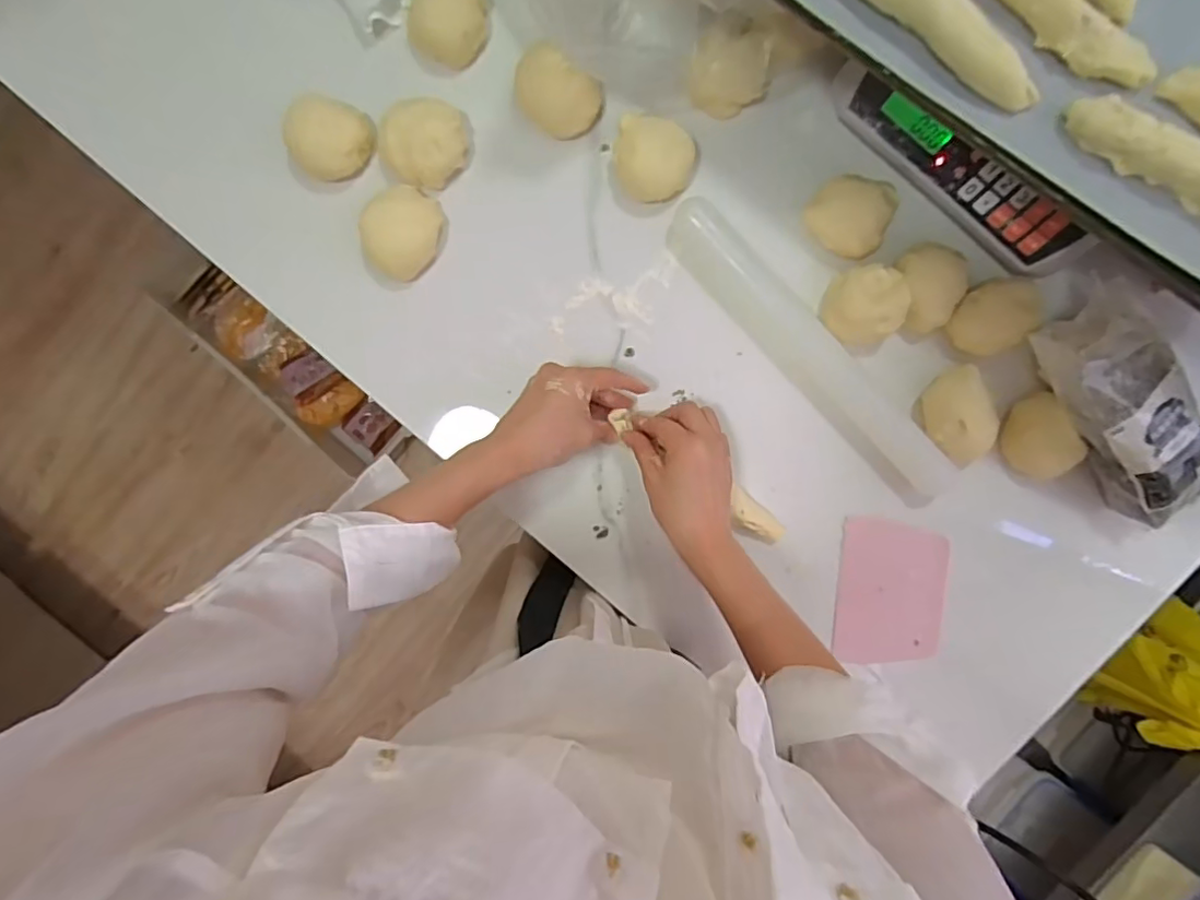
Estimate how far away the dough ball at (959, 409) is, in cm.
50.6
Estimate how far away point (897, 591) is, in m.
0.536
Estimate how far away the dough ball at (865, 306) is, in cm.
50.4
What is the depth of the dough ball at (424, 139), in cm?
50.6
